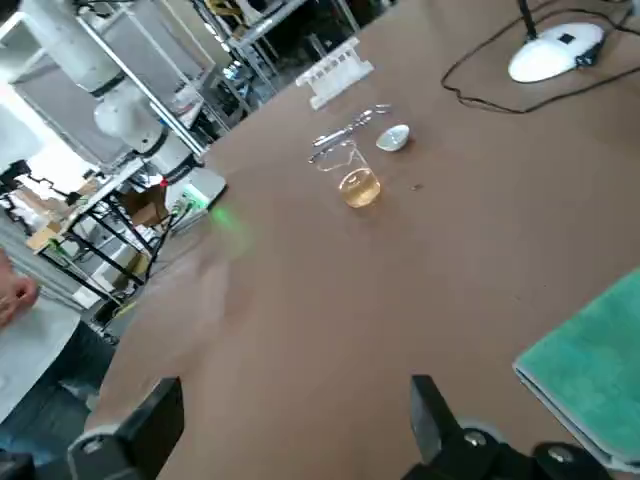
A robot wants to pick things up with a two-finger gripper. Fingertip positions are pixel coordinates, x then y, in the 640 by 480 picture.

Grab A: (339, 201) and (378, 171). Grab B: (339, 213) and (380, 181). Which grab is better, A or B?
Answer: A

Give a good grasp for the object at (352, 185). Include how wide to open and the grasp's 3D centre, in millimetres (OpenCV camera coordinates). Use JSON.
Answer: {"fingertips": [[340, 201], [378, 171]], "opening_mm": 87, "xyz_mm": [68, -98, 691]}

